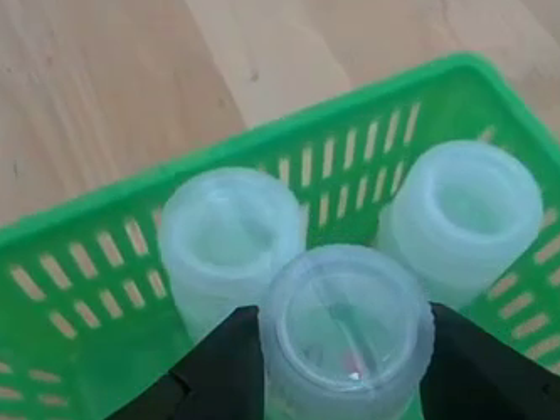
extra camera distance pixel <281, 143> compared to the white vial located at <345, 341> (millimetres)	43
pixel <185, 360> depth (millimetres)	79
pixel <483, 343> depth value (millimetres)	83
